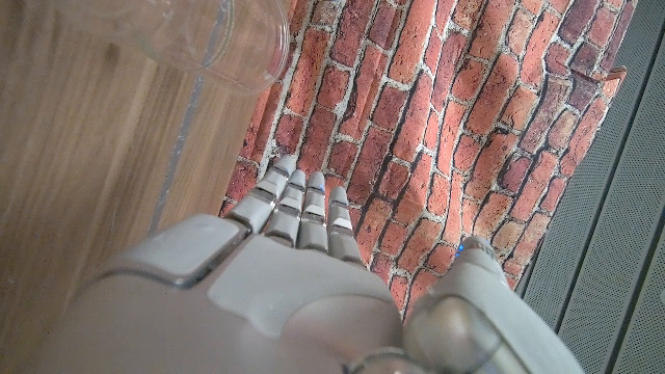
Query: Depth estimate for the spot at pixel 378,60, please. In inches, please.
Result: Somewhere near 20.9 inches.
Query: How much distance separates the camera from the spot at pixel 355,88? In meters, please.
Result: It's 0.540 meters away.
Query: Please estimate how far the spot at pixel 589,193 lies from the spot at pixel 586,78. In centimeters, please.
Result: roughly 85.1 centimeters
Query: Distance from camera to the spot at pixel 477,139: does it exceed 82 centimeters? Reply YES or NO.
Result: NO
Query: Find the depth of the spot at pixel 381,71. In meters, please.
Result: The depth is 0.533 meters.
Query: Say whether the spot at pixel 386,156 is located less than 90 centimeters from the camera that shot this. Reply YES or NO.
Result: YES
